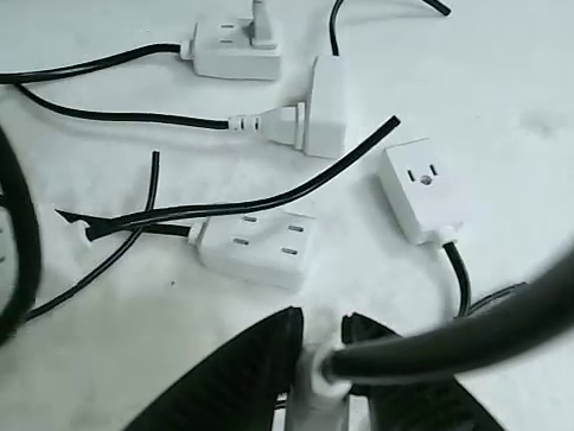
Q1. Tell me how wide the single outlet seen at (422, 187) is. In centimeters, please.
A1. 3.3 centimeters

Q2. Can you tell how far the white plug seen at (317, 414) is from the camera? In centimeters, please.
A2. 12.0 centimeters

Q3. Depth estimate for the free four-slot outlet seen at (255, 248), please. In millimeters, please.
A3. 233 millimeters

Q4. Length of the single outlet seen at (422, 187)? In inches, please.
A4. 2.2 inches

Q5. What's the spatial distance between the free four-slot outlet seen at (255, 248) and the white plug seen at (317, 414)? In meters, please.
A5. 0.121 meters

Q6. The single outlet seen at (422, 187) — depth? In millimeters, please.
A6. 258 millimeters

